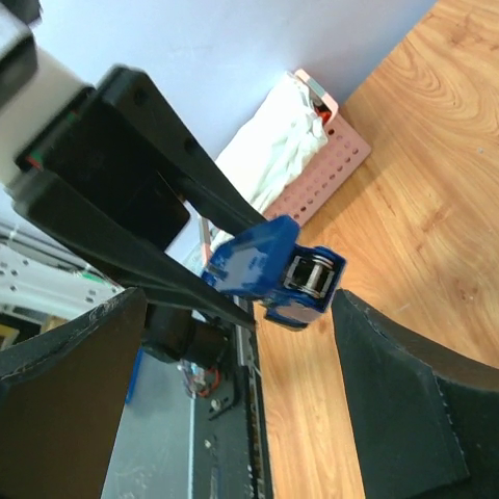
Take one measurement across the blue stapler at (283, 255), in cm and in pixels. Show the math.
Real size ≈ 3.2 cm
Opposite edges: (259, 299), (299, 228)
Apparent size = √((299 − 259)² + (299 − 228)²) = 81 px
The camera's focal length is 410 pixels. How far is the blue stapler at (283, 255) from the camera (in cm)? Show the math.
Depth = focal length × real size / apparent size = 410 × 3.2 / 81 = 16.2 cm
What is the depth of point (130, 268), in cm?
18.8
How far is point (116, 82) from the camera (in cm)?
17.9
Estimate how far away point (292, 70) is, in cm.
65.0
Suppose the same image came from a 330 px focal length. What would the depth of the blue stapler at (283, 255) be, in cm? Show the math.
Depth = focal length × real size / apparent size = 330 × 3.2 / 81 = 13.0 cm
